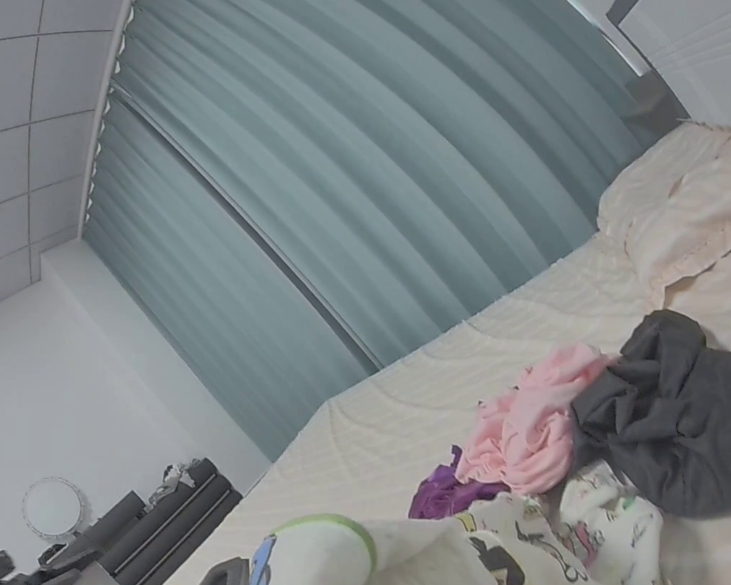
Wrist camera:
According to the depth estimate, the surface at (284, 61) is 1.63 m from the camera.
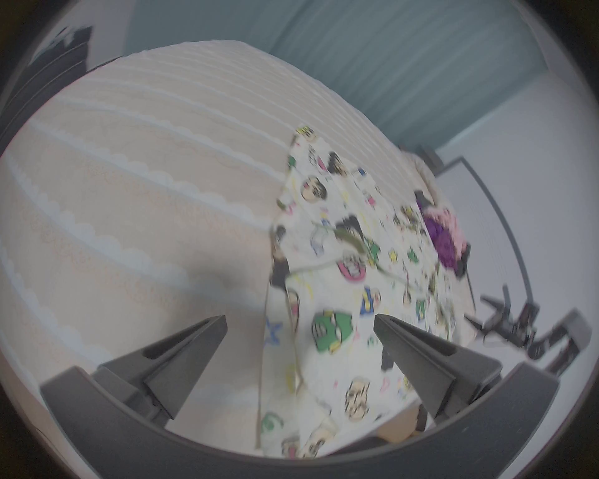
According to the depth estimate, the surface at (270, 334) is 0.12 m from the camera.
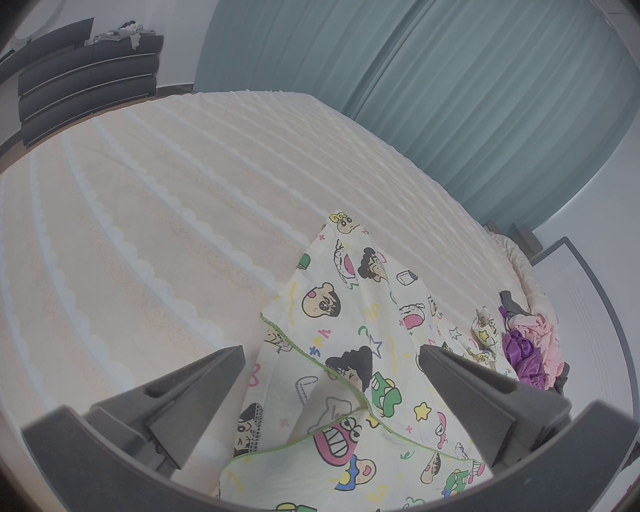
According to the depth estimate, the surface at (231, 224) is 0.22 m from the camera.
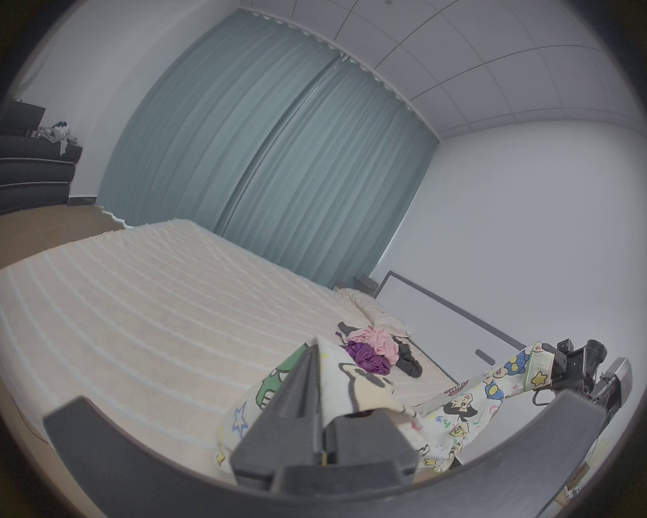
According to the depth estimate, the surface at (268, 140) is 1.42 m from the camera.
